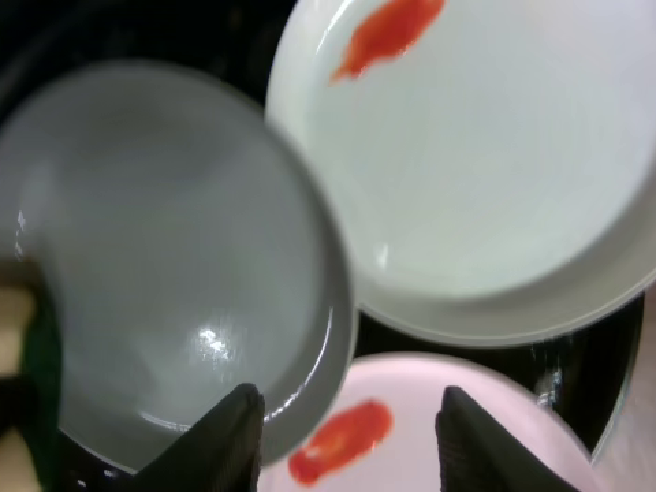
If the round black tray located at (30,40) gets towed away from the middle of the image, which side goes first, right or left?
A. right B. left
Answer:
B
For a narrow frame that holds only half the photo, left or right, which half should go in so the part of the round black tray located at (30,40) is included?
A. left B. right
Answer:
A
